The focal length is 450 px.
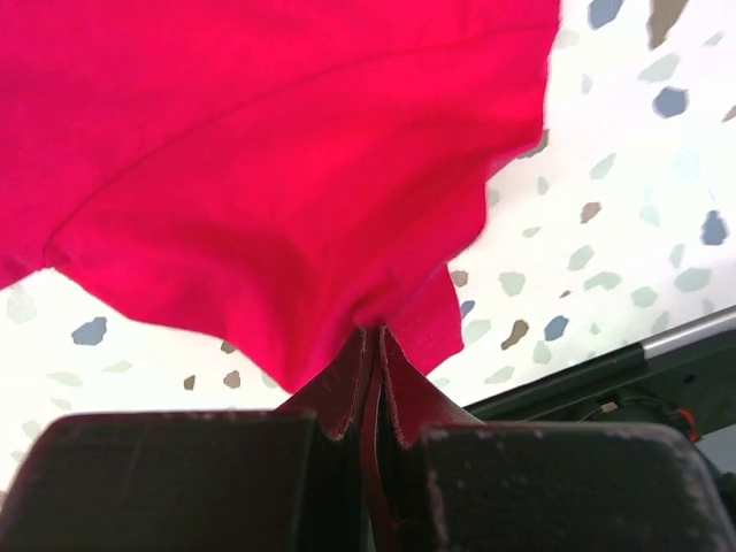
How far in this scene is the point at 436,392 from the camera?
0.300ft

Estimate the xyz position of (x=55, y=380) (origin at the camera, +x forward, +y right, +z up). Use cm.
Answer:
(21.0, -15.1, -4.6)

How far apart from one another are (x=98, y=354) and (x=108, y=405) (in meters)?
0.03

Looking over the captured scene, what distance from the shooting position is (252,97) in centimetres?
16.3

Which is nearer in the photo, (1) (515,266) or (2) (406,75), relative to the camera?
(2) (406,75)

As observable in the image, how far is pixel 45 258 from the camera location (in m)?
0.18

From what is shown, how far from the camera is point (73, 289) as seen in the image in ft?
0.62

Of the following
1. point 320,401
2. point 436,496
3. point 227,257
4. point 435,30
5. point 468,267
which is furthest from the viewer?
point 468,267

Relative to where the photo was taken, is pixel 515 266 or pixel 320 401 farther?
pixel 515 266

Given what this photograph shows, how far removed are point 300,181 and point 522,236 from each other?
10.3 cm

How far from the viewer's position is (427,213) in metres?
0.19

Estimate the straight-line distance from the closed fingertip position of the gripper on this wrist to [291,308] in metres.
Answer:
0.06

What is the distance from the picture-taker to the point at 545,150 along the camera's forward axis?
0.622 ft

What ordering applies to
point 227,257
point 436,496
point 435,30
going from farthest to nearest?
point 227,257, point 435,30, point 436,496

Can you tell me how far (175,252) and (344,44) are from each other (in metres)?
0.10

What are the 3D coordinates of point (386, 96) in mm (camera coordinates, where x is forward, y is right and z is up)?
(168, 4, 70)

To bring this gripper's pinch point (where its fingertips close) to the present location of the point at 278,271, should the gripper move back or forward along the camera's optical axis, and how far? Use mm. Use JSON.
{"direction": "forward", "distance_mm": 45}

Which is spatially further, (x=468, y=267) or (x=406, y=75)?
(x=468, y=267)

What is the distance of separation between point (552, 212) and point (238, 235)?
138mm

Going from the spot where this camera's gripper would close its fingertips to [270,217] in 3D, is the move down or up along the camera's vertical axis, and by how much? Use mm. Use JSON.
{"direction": "up", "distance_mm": 44}

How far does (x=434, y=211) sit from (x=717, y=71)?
12.9 cm

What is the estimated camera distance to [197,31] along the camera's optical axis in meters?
0.15

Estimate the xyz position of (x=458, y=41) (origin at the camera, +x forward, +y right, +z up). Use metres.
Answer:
(0.162, 0.029, 0.087)

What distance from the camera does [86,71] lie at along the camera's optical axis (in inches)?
5.98

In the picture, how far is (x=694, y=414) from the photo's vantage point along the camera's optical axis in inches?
10.60

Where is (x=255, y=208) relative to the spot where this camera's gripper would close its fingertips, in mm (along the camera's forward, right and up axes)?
(31, -47, 48)

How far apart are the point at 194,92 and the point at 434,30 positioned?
88mm
